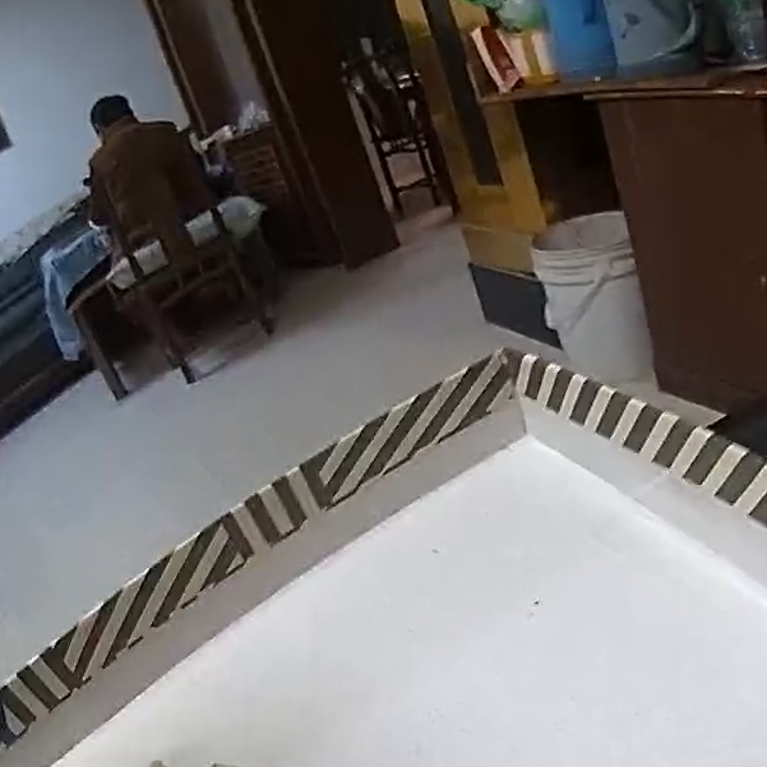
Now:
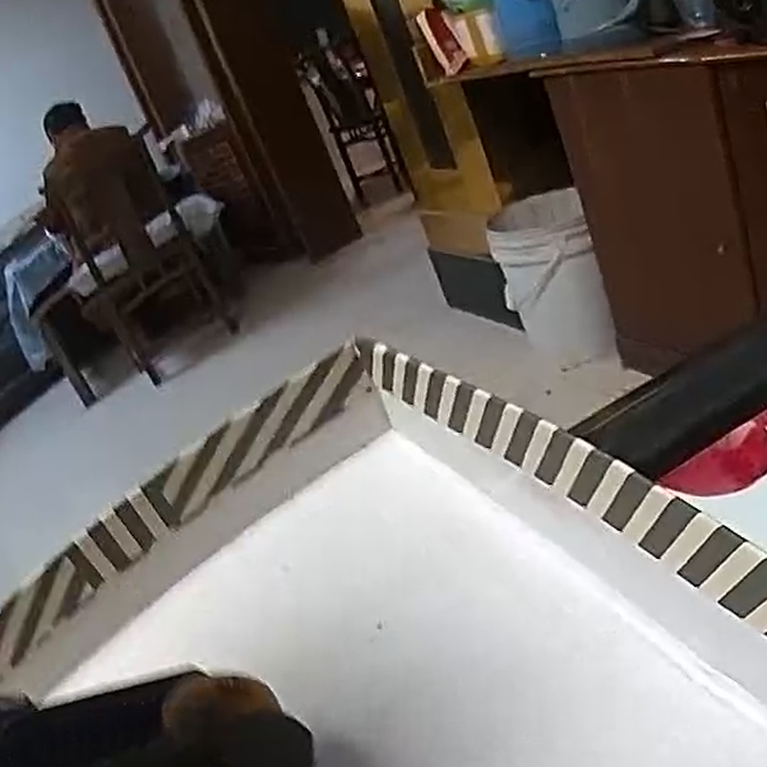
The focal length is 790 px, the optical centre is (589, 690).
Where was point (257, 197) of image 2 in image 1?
[297, 201]
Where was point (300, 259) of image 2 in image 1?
[337, 266]
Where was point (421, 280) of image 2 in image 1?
[459, 293]
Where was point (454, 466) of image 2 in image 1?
[594, 469]
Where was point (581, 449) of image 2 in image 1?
[735, 453]
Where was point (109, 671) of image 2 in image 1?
[249, 635]
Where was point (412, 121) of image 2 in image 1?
[461, 136]
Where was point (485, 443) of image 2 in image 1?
[634, 447]
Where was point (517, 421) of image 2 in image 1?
[671, 428]
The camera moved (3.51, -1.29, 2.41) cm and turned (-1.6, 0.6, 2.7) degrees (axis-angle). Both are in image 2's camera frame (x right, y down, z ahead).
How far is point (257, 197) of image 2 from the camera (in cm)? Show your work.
In image 1: (297, 201)
Lens distortion: too large to triangulate
Depth ≈ 281.3 cm
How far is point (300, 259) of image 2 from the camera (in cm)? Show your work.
In image 1: (337, 266)
Lens distortion: too large to triangulate
Depth ≈ 302.7 cm
